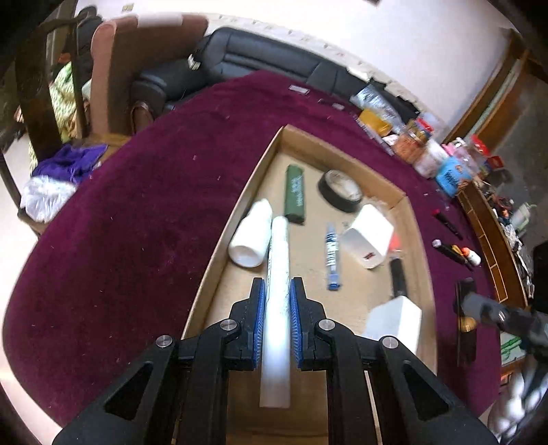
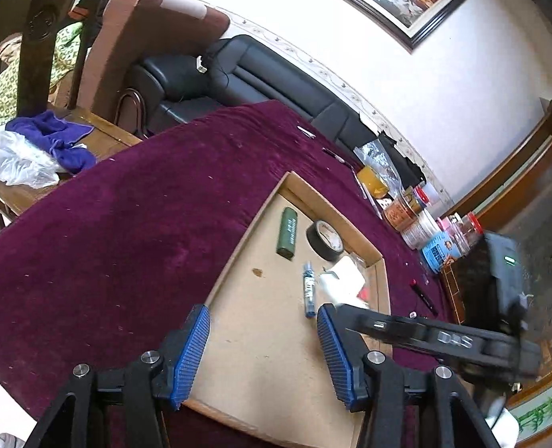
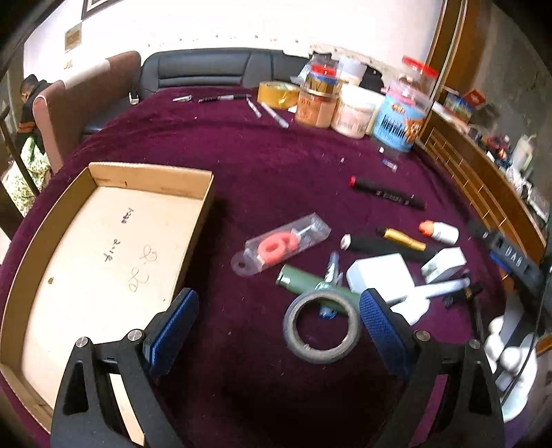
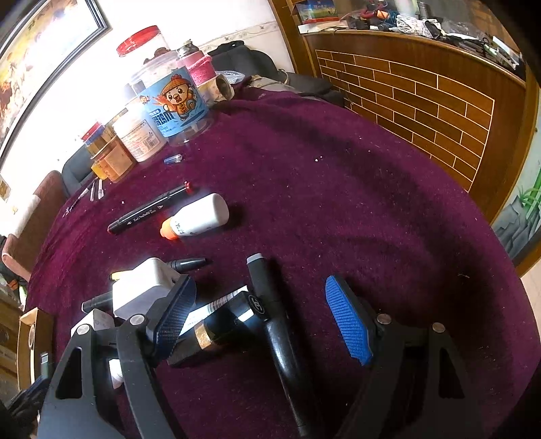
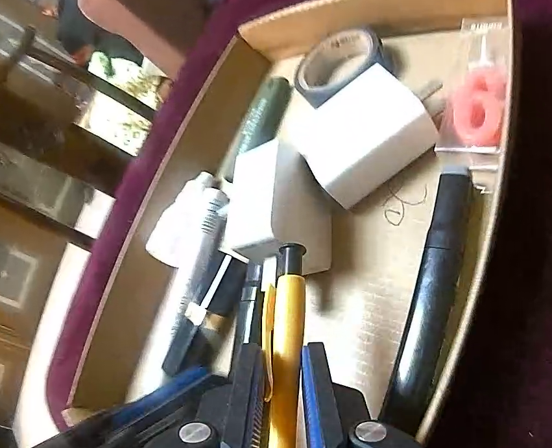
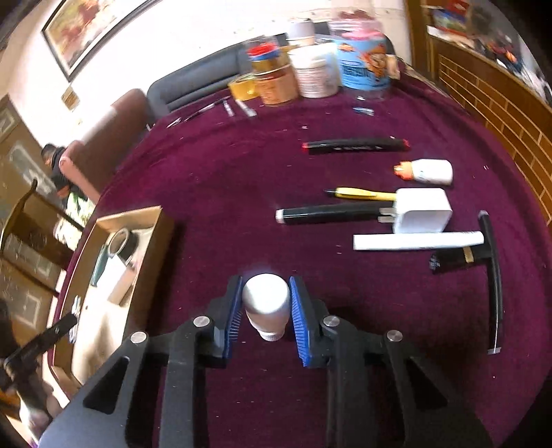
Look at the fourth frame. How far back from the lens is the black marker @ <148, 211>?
22.5 centimetres
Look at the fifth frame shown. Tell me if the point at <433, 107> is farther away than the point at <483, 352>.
yes
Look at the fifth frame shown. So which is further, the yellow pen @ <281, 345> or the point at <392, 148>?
the point at <392, 148>
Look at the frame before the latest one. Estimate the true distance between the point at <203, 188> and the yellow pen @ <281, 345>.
15.1 centimetres
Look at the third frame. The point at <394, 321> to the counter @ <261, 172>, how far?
24.7 centimetres
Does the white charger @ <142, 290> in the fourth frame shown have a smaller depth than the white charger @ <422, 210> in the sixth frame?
yes
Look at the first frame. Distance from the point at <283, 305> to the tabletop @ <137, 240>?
11.0 centimetres
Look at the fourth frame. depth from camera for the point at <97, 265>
21.6 centimetres
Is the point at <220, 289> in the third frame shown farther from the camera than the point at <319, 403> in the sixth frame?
yes
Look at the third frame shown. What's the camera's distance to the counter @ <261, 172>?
28.0 centimetres
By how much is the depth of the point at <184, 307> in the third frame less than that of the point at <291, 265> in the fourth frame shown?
4.4 centimetres
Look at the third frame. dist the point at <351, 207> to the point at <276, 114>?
28.5 centimetres
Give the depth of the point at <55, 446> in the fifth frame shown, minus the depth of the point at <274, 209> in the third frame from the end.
-5.5 centimetres
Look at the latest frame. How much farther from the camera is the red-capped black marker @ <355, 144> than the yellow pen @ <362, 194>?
4.4 centimetres
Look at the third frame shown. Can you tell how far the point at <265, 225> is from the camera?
22.4 centimetres
